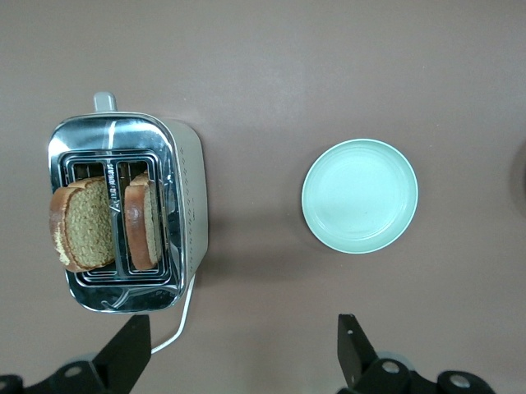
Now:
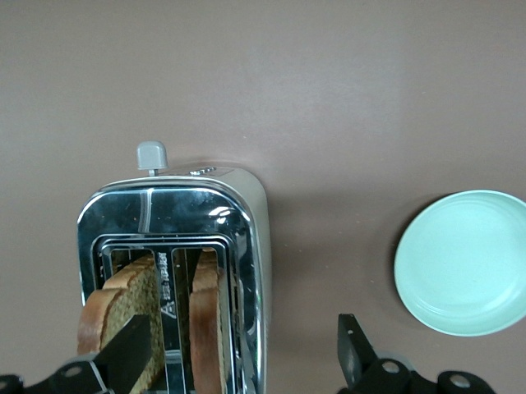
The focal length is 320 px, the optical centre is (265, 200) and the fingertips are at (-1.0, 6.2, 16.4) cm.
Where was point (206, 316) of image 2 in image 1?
[136, 197]
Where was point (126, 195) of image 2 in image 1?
[83, 123]
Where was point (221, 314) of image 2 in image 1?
[152, 209]
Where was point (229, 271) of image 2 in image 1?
[157, 178]
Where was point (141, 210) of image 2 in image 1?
[94, 133]
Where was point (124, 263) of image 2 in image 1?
[84, 177]
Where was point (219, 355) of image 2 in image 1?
[147, 228]
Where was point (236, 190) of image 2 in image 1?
[162, 122]
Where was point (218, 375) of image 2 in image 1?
[146, 243]
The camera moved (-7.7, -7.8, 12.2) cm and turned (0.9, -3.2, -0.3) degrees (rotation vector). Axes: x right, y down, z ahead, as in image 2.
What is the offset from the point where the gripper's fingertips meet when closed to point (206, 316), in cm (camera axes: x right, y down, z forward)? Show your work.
Match in image 1: (136, 197)
Lens distortion: small
Corrected for the turn = (136, 197) rotated by (-0.9, 3.2, 0.3) degrees = (156, 201)
Parallax in y = 201 - 316 = -115 px
Pixels from centre = 201 - 200 = 1 px
Depth = (focal length × move down - pixels from centre × move ahead) / parallax = (320 × (-7.8) - 1 × 12.2) / (-115) = (-2496 - 12.2) / (-115) = -2508.2 / (-115) = 21.8 cm
Right of the camera = (x - centre x) × depth / focal length = (206 - 265) × 21.8 / 320 = -4.0 cm
Down from the camera = (y - centre y) × depth / focal length = (316 - 200) × 21.8 / 320 = 7.9 cm
Offset = (right, down, depth) - fingertips = (-4.0, 7.9, 21.8) - (-1.0, 6.2, 16.4) = (-3.0, 1.7, 5.4) cm
Would closing now pinch that exact spot? no
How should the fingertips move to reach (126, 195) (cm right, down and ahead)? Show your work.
Match in image 1: (83, 123)
Lens distortion: small
Corrected for the turn = (83, 123) rotated by (-0.9, 3.2, 0.3) degrees = (107, 130)
Parallax in y = 130 - 195 = -65 px
Pixels from centre = 130 - 200 = -70 px
Depth = (focal length × move down - pixels from centre × move ahead) / parallax = (320 × (-7.8) - (-70) × 12.2) / (-65) = (-2496 - (-854)) / (-65) = -1642 / (-65) = 25.3 cm
Right of the camera = (x - centre x) × depth / focal length = (126 - 265) × 25.3 / 320 = -11.0 cm
Down from the camera = (y - centre y) × depth / focal length = (195 - 200) × 25.3 / 320 = -0.4 cm
Offset = (right, down, depth) - fingertips = (-11.0, -0.4, 25.3) - (-1.0, 6.2, 16.4) = (-10.0, -6.6, 8.9) cm
Would closing now pinch that exact spot? no
